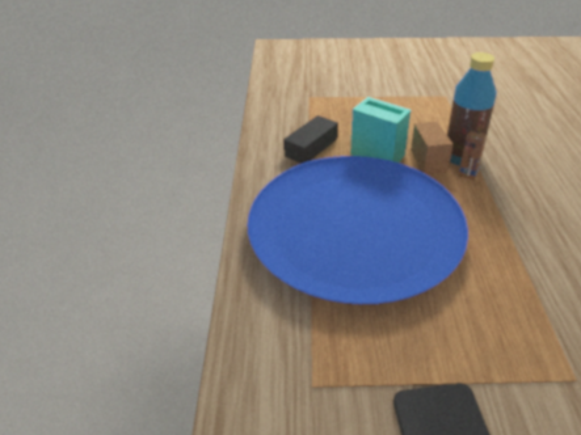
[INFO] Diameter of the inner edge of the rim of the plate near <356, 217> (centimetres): 26
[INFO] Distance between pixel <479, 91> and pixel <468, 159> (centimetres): 9
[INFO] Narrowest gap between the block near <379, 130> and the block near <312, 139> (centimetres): 4
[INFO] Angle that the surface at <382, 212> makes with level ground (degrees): 0
